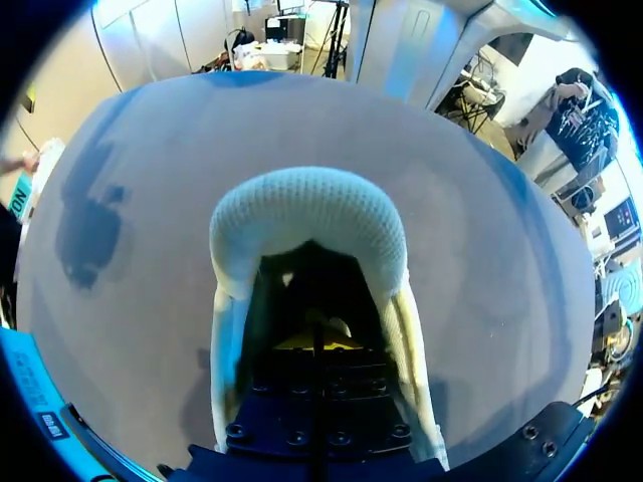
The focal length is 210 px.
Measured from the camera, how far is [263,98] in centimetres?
21.8

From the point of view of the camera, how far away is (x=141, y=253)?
144 mm

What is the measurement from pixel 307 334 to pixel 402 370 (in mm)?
46

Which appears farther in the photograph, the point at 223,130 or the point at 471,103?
the point at 471,103

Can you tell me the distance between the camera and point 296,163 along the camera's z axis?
18.4 cm

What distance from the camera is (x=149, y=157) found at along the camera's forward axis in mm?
180

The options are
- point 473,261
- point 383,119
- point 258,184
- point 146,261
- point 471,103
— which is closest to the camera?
point 258,184

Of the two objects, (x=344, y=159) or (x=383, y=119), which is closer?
(x=344, y=159)

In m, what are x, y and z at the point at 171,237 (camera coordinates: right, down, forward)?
(-0.129, -0.007, 0.152)

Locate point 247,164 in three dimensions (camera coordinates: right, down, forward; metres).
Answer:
(-0.067, -0.076, 0.180)

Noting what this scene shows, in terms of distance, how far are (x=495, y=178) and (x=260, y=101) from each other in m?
0.332

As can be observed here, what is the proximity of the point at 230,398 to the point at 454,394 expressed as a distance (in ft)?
0.590

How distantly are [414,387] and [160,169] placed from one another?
0.275m

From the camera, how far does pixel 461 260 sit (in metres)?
0.165

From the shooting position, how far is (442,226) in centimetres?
17.4

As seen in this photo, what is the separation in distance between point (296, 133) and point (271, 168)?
53 millimetres

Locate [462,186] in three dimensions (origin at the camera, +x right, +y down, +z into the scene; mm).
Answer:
(162, -68, 195)

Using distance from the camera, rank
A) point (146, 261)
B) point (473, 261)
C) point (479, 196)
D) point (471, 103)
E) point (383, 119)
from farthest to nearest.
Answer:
point (471, 103) > point (383, 119) > point (479, 196) > point (473, 261) > point (146, 261)

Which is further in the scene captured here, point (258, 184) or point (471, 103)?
point (471, 103)

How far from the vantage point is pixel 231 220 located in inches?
1.92

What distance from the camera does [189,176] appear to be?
0.567 feet

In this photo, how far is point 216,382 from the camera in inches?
2.47

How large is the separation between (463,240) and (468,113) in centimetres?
231.1
